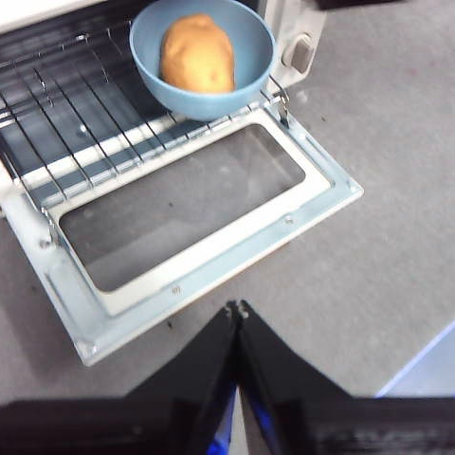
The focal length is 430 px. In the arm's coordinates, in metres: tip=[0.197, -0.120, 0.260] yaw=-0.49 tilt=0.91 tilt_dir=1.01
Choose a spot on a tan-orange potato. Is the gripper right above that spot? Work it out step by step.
Tan-orange potato: at (198, 53)
Where the gripper would land: (213, 433)
Error right in the picture ≈ -0.022 m
Error up in the picture ≈ 0.264 m
Picture right, in the arm's axes = (cos(yaw), sin(yaw)) = (cos(-0.49), sin(-0.49)) = (0.882, -0.471)
Picture up, in the arm's axes = (-sin(yaw), cos(yaw)) = (0.471, 0.882)
Move = error right * picture right + error up * picture up = -0.022 * (0.882, -0.471) + 0.264 * (0.471, 0.882) = (0.105, 0.243) m
New position = tip + move = (0.197, -0.120) + (0.105, 0.243) = (0.302, 0.123) m
Length of the move = sqrt(0.105^2 + 0.243^2) = 0.265 m
Lined up (within 0.02 m)? 0.265 >= 0.02, so no
